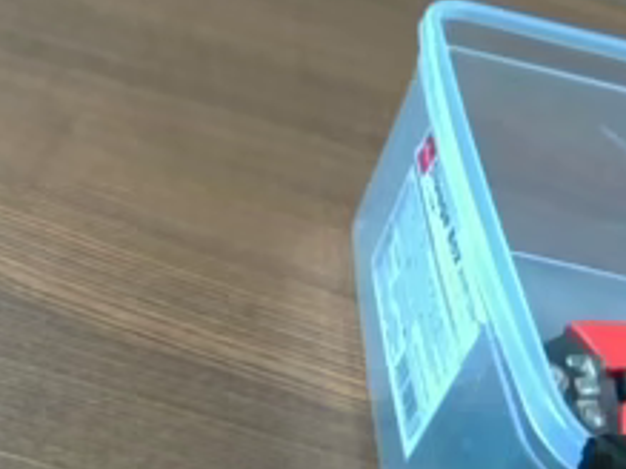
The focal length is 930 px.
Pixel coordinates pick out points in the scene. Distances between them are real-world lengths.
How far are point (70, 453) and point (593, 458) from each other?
0.197m

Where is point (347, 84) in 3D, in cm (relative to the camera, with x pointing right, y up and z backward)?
(1.5, 7.4, -46.1)

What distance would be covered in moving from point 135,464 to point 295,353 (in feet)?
0.245

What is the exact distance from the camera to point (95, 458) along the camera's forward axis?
0.269 m

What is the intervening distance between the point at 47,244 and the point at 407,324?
125 mm

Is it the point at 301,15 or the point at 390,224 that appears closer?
the point at 390,224

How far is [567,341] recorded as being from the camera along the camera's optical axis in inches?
14.12

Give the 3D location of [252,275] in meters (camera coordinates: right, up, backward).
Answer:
(-0.023, -0.015, -0.345)

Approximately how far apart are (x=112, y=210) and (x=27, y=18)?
0.417ft

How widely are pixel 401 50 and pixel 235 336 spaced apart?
0.236 metres

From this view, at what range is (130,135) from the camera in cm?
37.7

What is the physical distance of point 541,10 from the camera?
0.595m

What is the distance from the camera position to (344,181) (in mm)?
402

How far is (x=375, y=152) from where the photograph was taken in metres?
0.426

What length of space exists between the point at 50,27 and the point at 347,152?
148mm

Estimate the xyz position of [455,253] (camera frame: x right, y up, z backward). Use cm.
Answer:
(3.7, -0.4, -26.2)

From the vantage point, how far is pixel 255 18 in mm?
477

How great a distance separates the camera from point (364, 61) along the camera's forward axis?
0.482 m

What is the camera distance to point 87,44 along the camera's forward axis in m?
0.414
